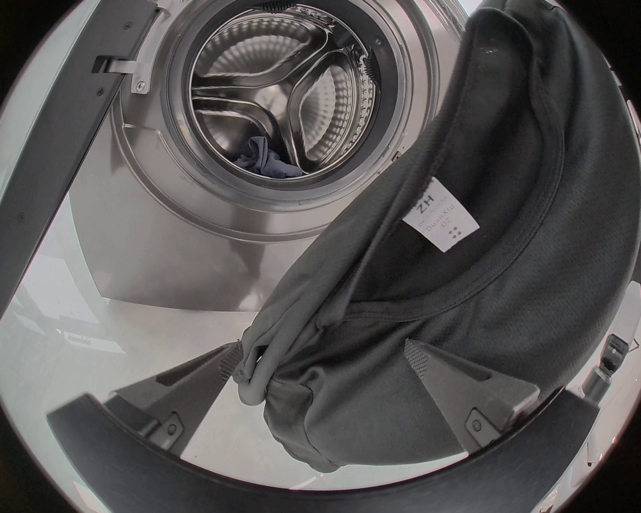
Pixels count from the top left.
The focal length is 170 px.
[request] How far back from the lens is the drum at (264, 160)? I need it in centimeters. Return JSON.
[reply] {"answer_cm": 27.7}
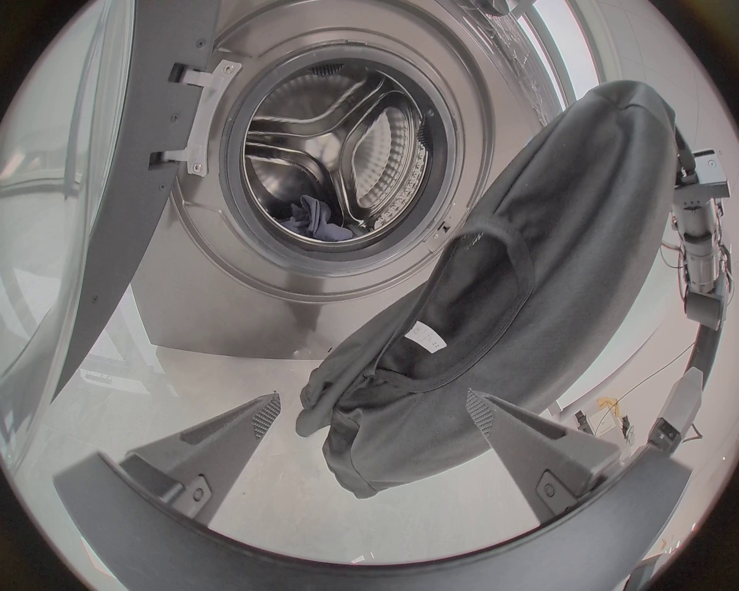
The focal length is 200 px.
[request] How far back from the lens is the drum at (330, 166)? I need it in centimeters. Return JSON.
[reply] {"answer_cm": 44.7}
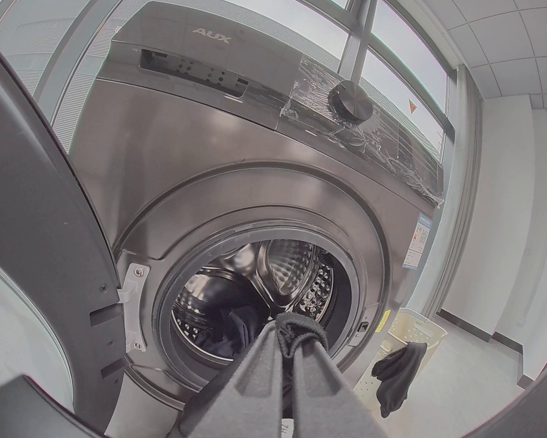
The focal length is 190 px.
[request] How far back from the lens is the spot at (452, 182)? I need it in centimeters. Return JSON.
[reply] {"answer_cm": 138.9}
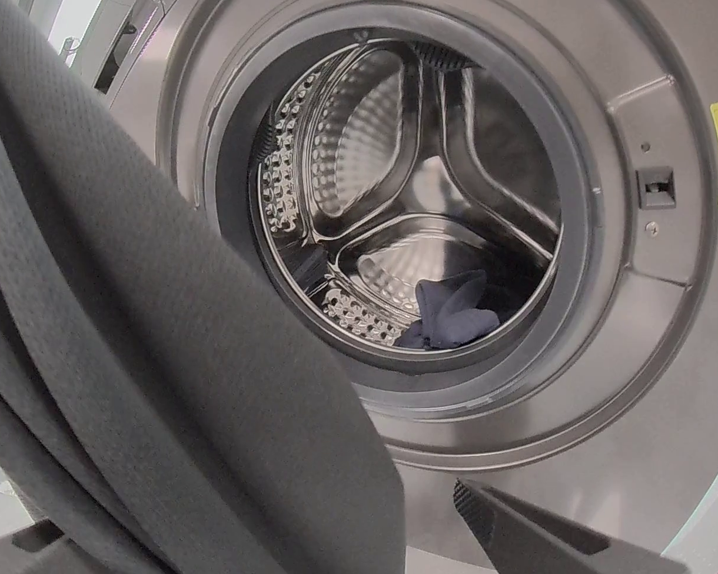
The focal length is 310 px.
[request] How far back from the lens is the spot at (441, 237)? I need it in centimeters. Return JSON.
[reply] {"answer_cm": 48.8}
